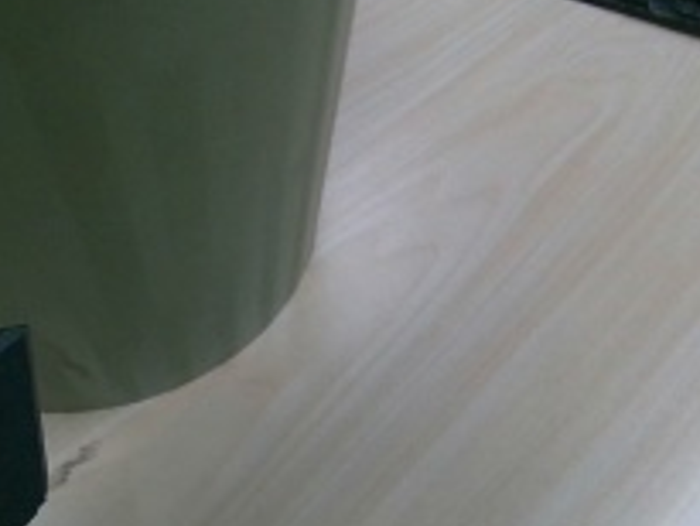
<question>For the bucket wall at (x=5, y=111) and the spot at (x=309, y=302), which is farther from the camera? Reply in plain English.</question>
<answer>Farther: the spot at (x=309, y=302)</answer>
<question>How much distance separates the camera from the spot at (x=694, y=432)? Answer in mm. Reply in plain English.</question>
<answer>I'd say 239 millimeters.</answer>
